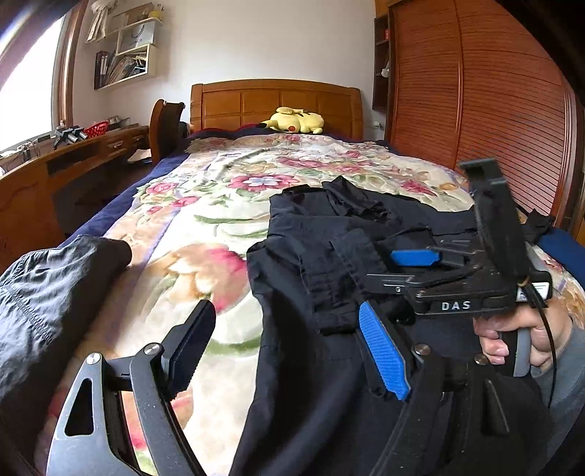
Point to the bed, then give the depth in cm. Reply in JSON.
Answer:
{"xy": [205, 205], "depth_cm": 46.7}

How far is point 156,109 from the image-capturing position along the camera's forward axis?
0.795 metres

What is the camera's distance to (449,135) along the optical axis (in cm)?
87.9

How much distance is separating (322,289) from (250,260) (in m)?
0.105

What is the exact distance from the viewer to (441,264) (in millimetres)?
194

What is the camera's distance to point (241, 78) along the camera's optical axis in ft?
4.555

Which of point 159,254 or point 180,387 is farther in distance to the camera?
point 159,254

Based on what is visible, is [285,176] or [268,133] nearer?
[285,176]

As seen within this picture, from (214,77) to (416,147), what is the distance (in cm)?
157.8

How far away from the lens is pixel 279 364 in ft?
0.490

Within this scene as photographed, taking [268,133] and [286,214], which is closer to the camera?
[286,214]

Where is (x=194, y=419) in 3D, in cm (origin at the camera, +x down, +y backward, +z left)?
(12.7, -11.9, 6.8)

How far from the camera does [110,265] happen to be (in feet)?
0.759

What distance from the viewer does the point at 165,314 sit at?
21.4 cm

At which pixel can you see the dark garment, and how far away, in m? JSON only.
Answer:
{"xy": [311, 385], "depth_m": 0.148}

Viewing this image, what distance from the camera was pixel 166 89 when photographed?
4.266ft

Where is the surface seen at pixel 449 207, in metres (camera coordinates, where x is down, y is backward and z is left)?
(-0.109, -0.520, -0.467)

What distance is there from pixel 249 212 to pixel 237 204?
2.05 inches

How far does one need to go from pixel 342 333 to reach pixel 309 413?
85 millimetres
